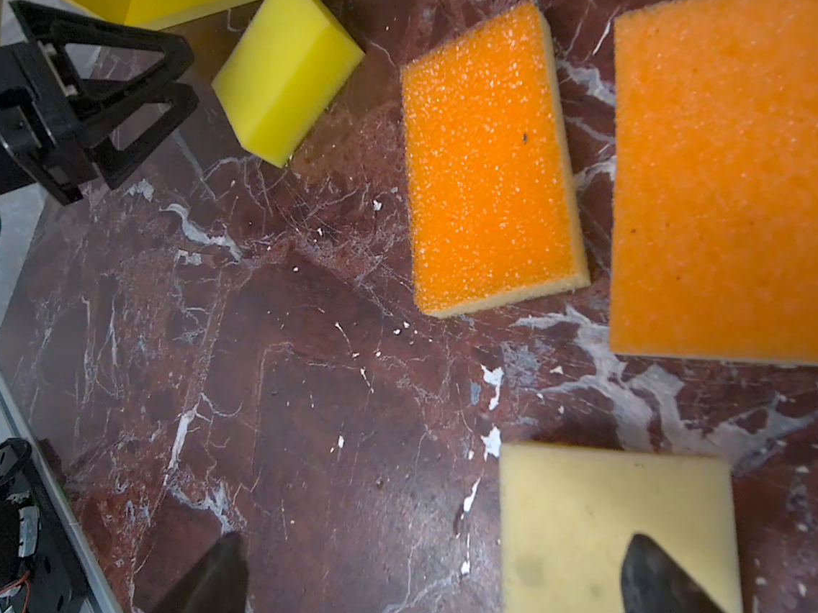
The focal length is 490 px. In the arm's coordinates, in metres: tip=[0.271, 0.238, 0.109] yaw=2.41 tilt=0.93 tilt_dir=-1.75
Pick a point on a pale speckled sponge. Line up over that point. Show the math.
Pale speckled sponge: at (577, 497)
Going straight down, the gripper lands at: (561, 504)
Error right in the image ≈ 0.006 m
Error up in the image ≈ 0.003 m
Image right, in the arm's axes = (cos(yaw), sin(yaw)) = (cos(2.41), sin(2.41)) = (-0.744, 0.668)
Image up, in the arm's axes = (-sin(yaw), cos(yaw)) = (-0.668, -0.744)
Move = error right × image right + error up × image up = 0.006 × (-0.744, 0.668) + 0.003 × (-0.668, -0.744) = (-0.006, 0.002) m
Target = tip + move = (0.271, 0.238) + (-0.006, 0.002) = (0.265, 0.240) m
Distance to move = √((-0.006)² + 0.002²) = 0.006 m
Already lined up (within 0.02 m)? 0.006 < 0.02, so yes
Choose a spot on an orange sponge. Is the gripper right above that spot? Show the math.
Orange sponge: at (750, 275)
Going straight down, the gripper lands at: (561, 504)
Error right in the image ≈ 0.062 m
Error up in the image ≈ 0.061 m
Image right, in the arm's axes = (cos(yaw), sin(yaw)) = (cos(2.41), sin(2.41)) = (-0.744, 0.668)
Image up, in the arm's axes = (-sin(yaw), cos(yaw)) = (-0.668, -0.744)
Move = error right × image right + error up × image up = 0.062 × (-0.744, 0.668) + 0.061 × (-0.668, -0.744) = (-0.087, -0.004) m
Target = tip + move = (0.271, 0.238) + (-0.087, -0.004) = (0.184, 0.234) m
Distance to move = √((-0.087)² + (-0.004)²) = 0.087 m
Lined up (within 0.02 m)? 0.087 ≥ 0.02, so no
